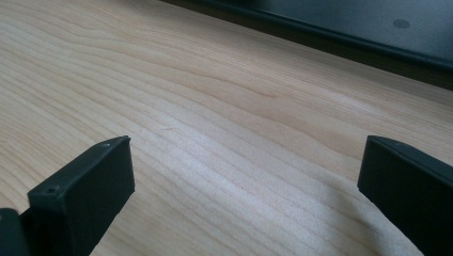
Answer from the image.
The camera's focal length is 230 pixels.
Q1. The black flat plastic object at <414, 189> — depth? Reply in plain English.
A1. Seen from the camera, the black flat plastic object at <414, 189> lies at a depth of 7.8 cm.

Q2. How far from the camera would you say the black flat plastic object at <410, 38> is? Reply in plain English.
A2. The distance between the lens and the black flat plastic object at <410, 38> is 13.9 cm.

